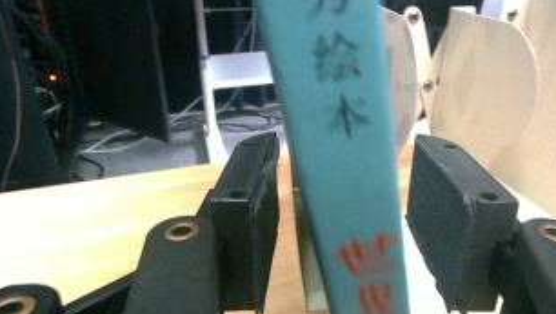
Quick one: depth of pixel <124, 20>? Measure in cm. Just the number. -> 144
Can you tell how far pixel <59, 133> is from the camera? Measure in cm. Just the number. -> 150
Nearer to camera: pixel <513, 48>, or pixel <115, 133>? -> pixel <513, 48>
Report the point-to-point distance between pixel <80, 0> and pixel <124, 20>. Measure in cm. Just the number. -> 26
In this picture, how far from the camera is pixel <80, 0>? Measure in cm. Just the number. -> 155
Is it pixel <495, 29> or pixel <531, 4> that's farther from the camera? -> pixel <531, 4>
